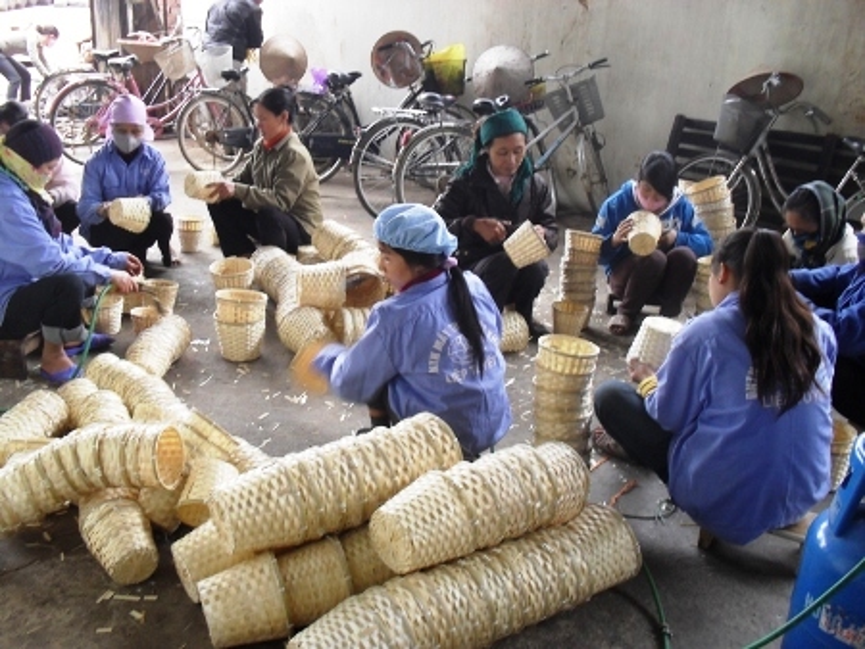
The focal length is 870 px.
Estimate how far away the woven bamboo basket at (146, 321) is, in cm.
366.4
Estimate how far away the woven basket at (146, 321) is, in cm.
366.4
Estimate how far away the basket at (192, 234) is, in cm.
492.4
